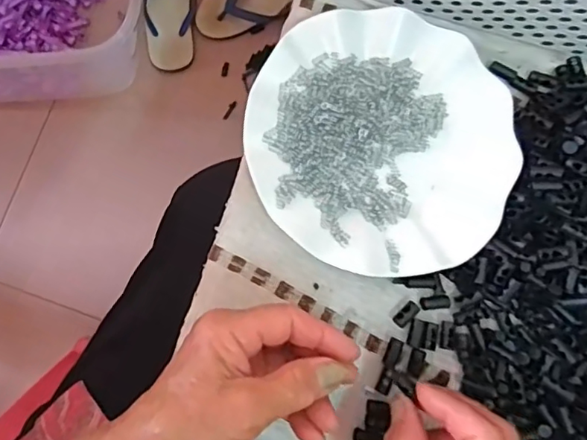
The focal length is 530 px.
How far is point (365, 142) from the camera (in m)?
0.364
